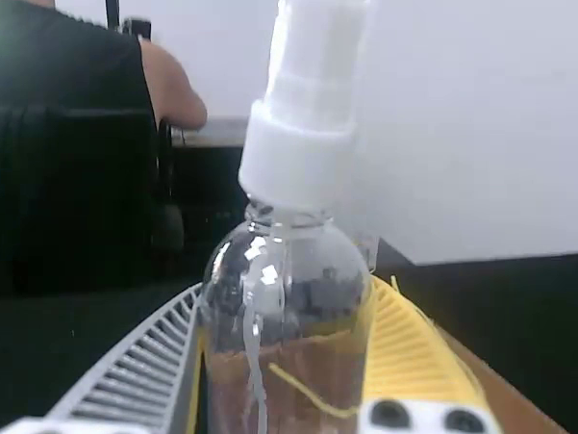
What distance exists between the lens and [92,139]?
561 mm

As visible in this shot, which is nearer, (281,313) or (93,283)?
(281,313)

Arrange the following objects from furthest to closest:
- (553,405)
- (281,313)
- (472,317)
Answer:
(472,317), (553,405), (281,313)

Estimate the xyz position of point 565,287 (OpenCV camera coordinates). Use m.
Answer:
(0.309, 0.078, 0.500)

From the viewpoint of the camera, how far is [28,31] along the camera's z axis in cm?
60.5

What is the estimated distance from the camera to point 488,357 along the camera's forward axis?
37.0 centimetres

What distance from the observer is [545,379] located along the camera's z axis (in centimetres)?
34.7

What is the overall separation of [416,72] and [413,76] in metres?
0.024

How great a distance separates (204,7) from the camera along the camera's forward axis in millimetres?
1872

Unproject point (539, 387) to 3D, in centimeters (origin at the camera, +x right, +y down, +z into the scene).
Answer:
(18.9, 12.9, 33.9)

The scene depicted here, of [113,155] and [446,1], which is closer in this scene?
[113,155]

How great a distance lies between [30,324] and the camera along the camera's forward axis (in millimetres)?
373

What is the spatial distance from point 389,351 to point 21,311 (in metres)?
0.397

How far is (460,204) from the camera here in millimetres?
1173

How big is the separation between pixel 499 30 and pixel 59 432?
3.815ft

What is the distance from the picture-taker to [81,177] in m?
0.577

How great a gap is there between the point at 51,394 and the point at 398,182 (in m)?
1.293
